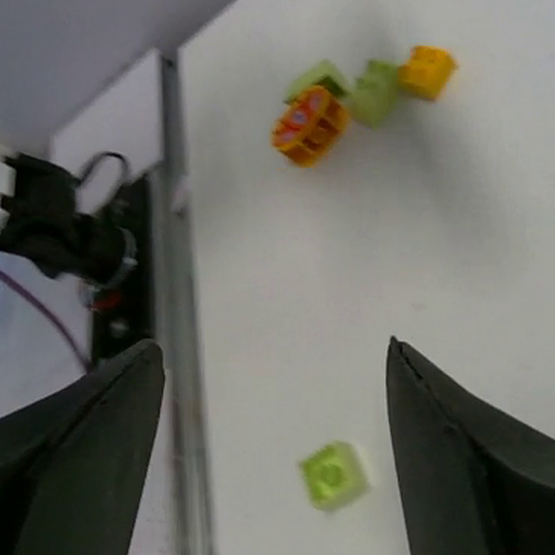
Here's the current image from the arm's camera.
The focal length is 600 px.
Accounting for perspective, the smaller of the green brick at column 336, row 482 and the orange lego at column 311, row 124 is the green brick.
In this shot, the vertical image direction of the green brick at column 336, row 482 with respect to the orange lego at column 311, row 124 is down.
